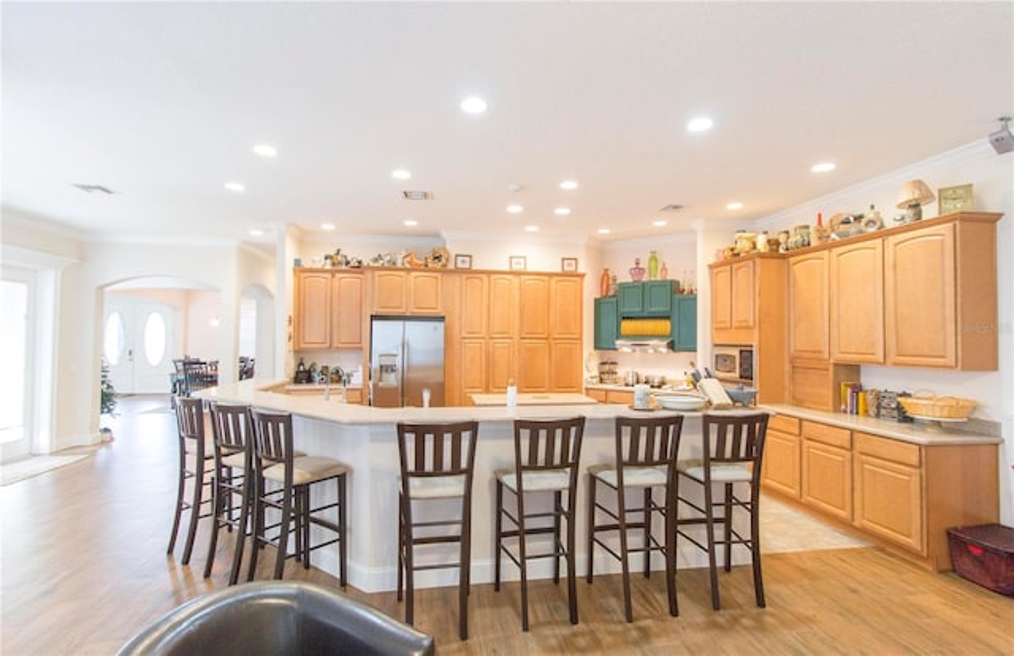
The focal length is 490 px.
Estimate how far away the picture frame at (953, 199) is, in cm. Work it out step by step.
Edges: (936, 199), (973, 199)
Real size ≈ 26.8 cm
Apparent size = 973 - 936 = 37 px
Depth = focal length * real size / apparent size = 490 * 26.8 / 37 = 354.9 cm
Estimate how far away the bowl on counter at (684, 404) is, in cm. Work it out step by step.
Edges: (655, 402), (707, 403)
Real size ≈ 35.6 cm
Apparent size = sqrt((707 - 655)^2 + (403 - 402)^2) = 52 px
Depth = focal length * real size / apparent size = 490 * 35.6 / 52 = 335.5 cm
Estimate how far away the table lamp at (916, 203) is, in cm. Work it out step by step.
Edges: (928, 185), (906, 219)
Real size ≈ 31.5 cm
Apparent size = sqrt((928 - 906)^2 + (219 - 185)^2) = 40 px
Depth = focal length * real size / apparent size = 490 * 31.5 / 40 = 385.9 cm
